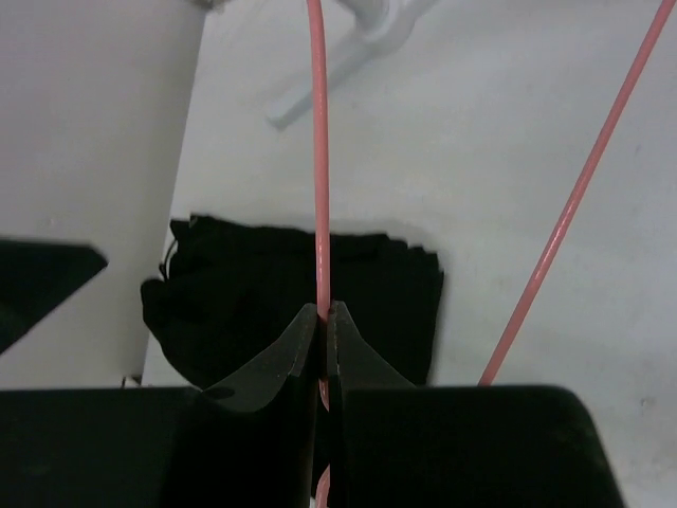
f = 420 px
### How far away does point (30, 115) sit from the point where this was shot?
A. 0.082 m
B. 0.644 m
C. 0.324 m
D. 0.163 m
B.

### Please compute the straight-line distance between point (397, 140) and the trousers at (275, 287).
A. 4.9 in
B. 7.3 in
B.

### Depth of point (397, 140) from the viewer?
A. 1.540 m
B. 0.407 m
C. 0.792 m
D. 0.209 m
B.

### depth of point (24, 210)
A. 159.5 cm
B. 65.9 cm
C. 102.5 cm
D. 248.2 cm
B.

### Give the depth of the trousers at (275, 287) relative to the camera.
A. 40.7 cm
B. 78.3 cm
A.

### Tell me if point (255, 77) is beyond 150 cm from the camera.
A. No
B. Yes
A.

